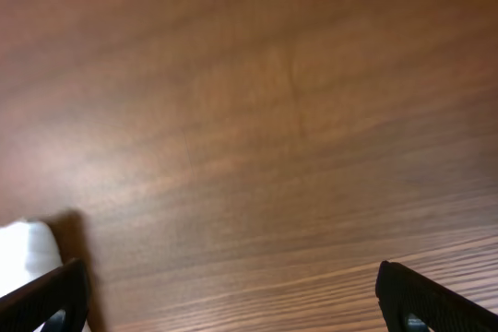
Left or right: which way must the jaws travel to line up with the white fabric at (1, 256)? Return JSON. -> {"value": "left"}
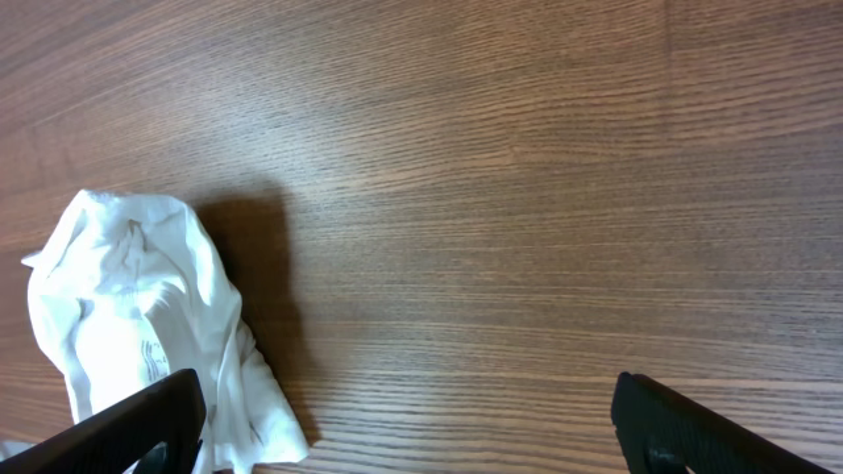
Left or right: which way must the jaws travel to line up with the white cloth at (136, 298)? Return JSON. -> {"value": "left"}
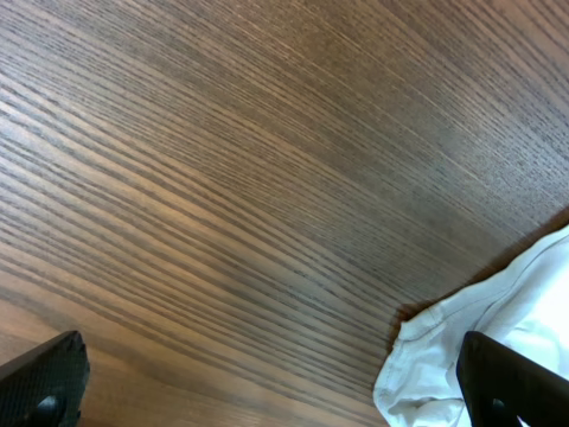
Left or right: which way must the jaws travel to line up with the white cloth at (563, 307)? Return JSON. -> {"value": "right"}
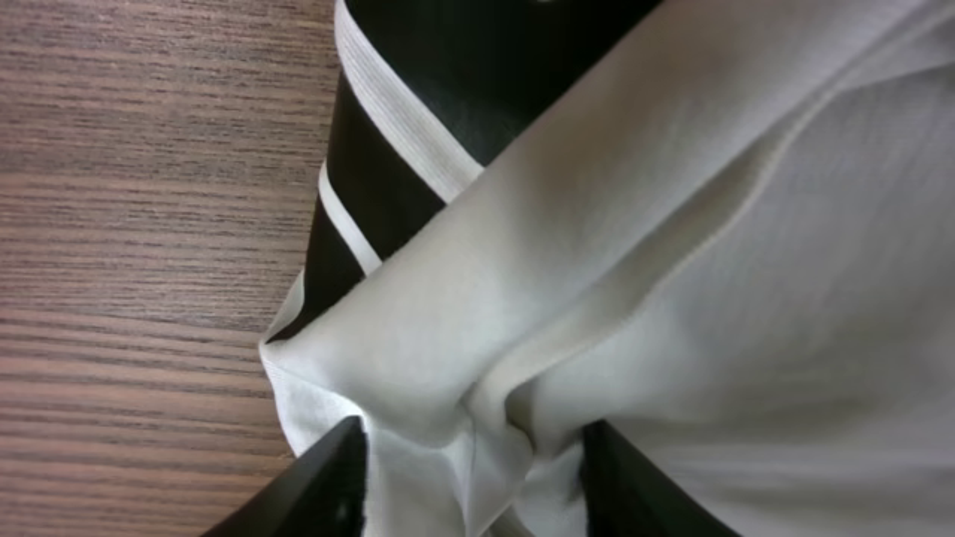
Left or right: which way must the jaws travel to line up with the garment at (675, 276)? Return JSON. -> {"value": "right"}
